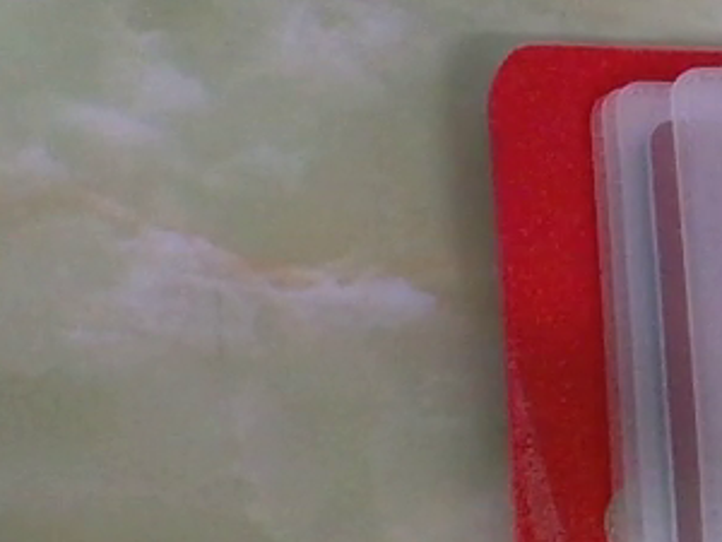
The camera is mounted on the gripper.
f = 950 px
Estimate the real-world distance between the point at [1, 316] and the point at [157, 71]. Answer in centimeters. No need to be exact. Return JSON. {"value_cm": 3}
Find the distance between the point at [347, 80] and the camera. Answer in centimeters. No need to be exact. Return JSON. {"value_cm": 11}
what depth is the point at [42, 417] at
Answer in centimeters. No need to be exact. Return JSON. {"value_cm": 10}
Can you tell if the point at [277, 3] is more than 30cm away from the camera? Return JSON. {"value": false}
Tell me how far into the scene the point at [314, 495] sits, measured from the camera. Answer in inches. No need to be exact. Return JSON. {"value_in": 4}
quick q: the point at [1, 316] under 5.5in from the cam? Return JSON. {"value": true}
